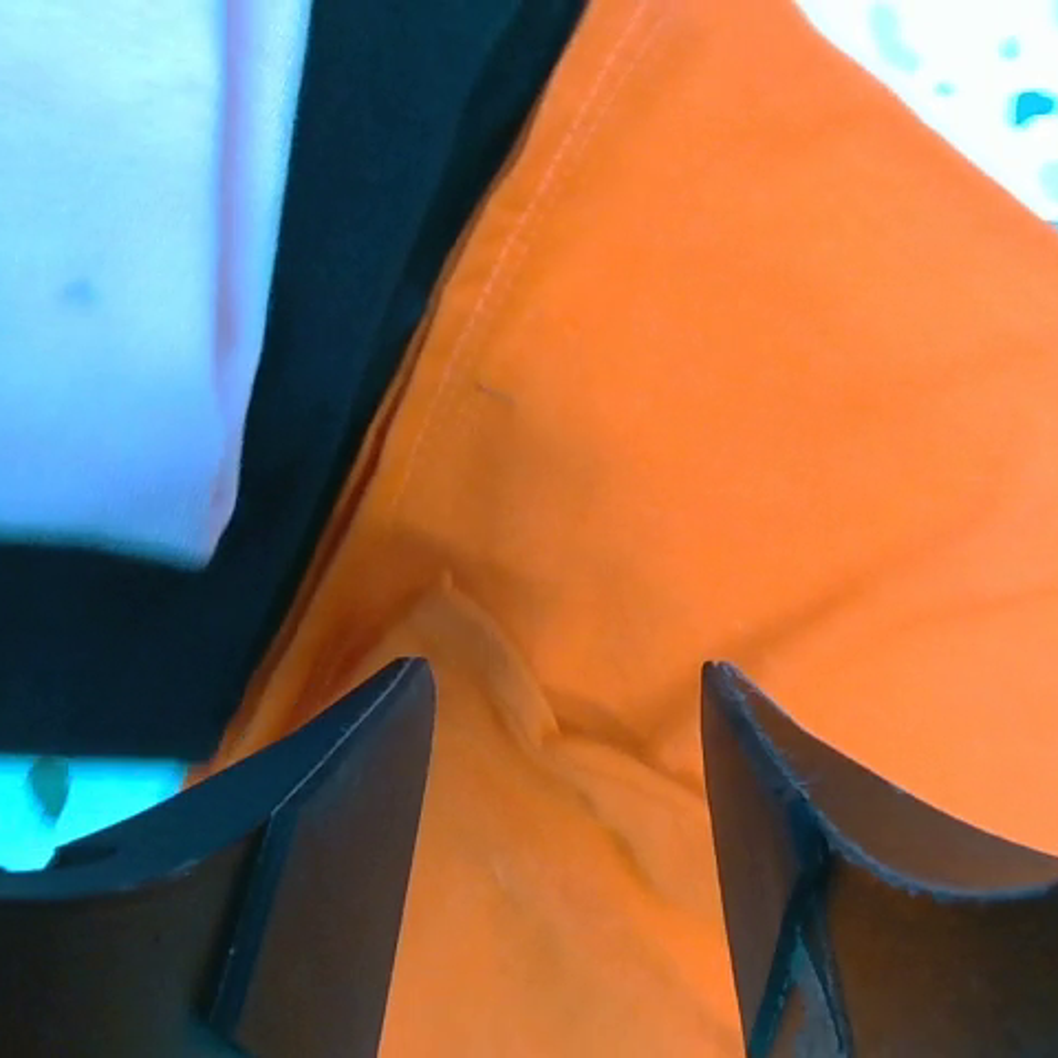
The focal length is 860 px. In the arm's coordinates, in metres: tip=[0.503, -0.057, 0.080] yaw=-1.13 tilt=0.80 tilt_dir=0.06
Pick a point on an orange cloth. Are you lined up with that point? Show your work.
Orange cloth: pixel (761, 395)
Where the gripper would land if lowered straight down: (485, 614)
Error right in the picture ≈ 0.072 m
Error up in the picture ≈ 0.052 m
Picture right, in the arm's axes = (cos(yaw), sin(yaw)) = (cos(-1.13), sin(-1.13)) = (0.427, -0.904)
Picture up, in the arm's axes = (-sin(yaw), cos(yaw)) = (0.904, 0.427)
Move = error right × picture right + error up × picture up = 0.072 × (0.427, -0.904) + 0.052 × (0.904, 0.427) = (0.078, -0.043) m
Target = tip + move = (0.503, -0.057) + (0.078, -0.043) = (0.581, -0.100) m
Distance to move = √(0.078² + (-0.043)²) = 0.089 m
Lined up (within 0.02 m)? 0.089 ≥ 0.02, so no
